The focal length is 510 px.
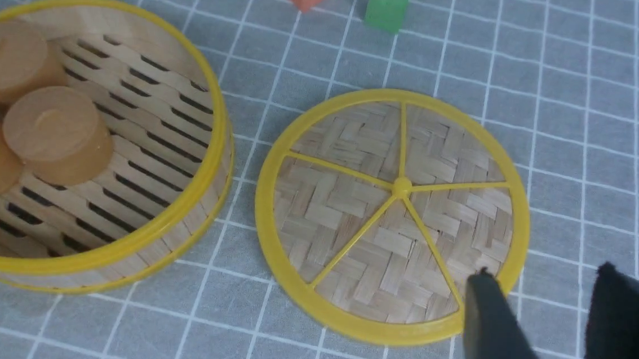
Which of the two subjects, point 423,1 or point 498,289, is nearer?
point 498,289

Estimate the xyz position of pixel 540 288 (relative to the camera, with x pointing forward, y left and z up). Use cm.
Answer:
(41.5, -18.2, -9.0)

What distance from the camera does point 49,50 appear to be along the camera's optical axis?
403 millimetres

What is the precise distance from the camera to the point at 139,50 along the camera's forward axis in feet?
1.48

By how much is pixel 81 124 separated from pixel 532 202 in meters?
0.37

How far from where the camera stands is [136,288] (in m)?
0.40

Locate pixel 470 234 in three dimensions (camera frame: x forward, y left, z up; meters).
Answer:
(0.400, -0.120, -0.044)

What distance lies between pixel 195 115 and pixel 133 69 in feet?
0.23

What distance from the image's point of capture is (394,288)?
0.38 m

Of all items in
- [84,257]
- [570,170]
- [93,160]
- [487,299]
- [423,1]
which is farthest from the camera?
[423,1]

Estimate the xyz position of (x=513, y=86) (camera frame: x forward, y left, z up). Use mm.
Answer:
(497, -190, 91)

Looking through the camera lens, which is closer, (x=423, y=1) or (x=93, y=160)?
(x=93, y=160)

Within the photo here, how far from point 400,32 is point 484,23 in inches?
3.55

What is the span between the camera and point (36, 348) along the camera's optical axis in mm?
374

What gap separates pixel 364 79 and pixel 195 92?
158mm

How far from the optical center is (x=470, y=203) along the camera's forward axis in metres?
0.41

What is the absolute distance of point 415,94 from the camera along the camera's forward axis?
46.4cm

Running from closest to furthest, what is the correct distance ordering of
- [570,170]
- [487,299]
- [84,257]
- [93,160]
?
[487,299], [84,257], [93,160], [570,170]

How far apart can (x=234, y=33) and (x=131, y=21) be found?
102 mm

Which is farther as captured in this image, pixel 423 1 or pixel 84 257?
pixel 423 1

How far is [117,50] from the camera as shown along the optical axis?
0.45 metres

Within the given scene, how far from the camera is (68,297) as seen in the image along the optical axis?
0.39 meters

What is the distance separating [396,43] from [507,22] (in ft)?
0.41
